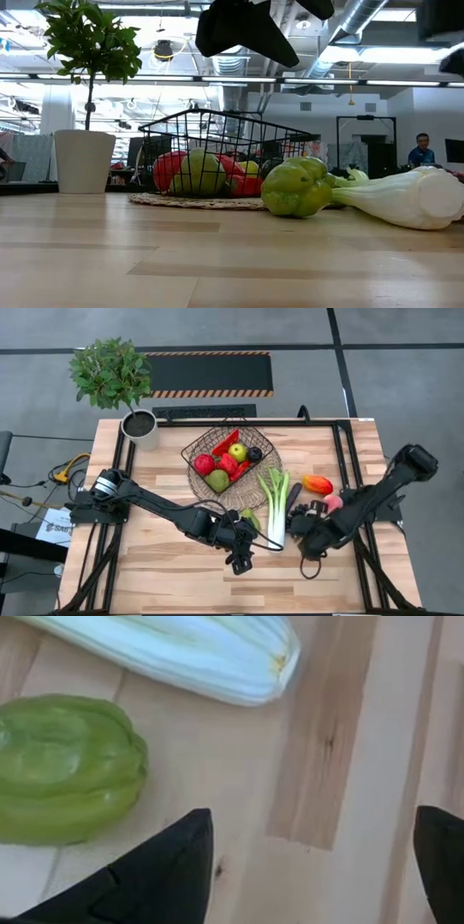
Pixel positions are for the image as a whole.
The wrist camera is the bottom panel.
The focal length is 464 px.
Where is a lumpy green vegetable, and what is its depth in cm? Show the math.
Position in the image: (10, 769)
Endpoints: (11, 702), (11, 843)
Apparent span = 843 − 702 = 141 px
True span ≈ 5.6 cm
Depth = focal length × true span ÷ apparent span = 464 × 5.6 ÷ 141 = 18.4 cm
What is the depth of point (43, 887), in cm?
21.5
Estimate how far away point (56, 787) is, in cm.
17.6
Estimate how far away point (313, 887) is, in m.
0.244
